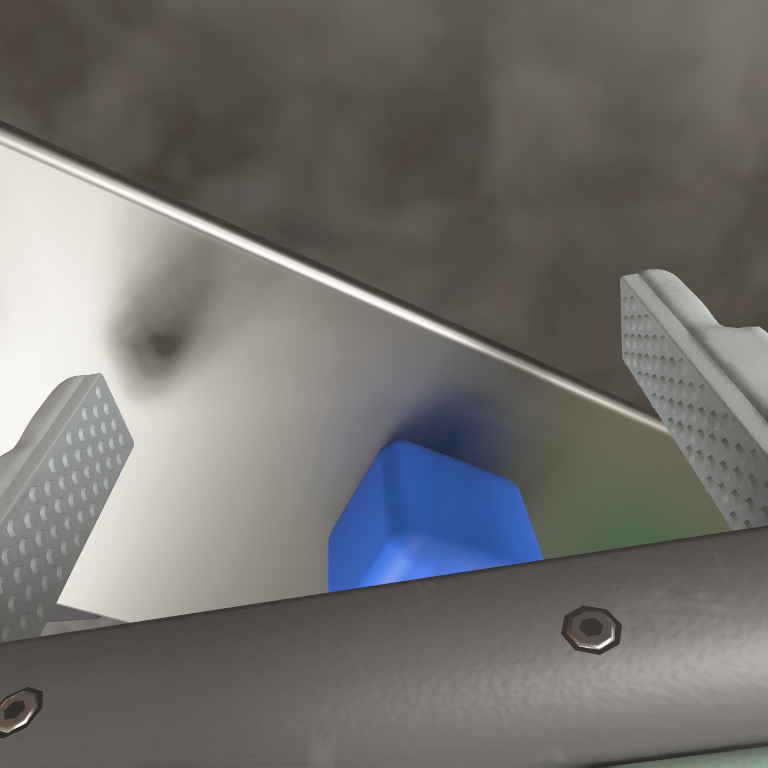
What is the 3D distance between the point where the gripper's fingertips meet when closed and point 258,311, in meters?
0.028

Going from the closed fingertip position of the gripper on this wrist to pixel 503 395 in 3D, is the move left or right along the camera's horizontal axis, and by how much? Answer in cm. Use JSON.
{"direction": "right", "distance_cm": 3.5}

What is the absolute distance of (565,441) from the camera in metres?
0.186

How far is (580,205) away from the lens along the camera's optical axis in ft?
0.861

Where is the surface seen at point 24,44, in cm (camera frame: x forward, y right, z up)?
(24.6, -12.6, 11.9)

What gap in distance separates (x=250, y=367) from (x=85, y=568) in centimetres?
8.3

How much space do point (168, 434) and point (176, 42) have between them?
14.7 centimetres

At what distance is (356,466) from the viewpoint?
186 millimetres

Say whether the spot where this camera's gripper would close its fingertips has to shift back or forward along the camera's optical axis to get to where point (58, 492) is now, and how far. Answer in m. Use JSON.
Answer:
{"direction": "back", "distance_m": 0.025}

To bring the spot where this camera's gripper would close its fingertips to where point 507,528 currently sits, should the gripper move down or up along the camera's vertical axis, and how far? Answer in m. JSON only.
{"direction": "down", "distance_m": 0.038}

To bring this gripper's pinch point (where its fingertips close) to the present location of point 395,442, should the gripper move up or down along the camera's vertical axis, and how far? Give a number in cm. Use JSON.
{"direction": "down", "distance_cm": 1.9}

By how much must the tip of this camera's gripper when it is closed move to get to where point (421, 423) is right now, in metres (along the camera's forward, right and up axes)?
(0.028, 0.014, -0.014)

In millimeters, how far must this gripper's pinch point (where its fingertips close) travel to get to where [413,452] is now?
33

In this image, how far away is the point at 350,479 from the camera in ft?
0.618

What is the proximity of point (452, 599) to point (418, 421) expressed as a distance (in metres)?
0.117

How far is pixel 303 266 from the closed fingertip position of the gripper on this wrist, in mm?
26

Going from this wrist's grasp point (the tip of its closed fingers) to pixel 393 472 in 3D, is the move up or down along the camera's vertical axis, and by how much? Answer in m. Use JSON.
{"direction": "down", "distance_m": 0.025}

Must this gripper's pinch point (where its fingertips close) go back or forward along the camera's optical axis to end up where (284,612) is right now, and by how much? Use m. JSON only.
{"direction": "back", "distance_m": 0.087}

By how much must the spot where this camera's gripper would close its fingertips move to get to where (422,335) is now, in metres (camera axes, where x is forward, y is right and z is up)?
(0.014, 0.014, 0.007)

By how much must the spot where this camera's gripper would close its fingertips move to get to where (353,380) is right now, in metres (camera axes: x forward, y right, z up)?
(0.020, -0.003, -0.003)
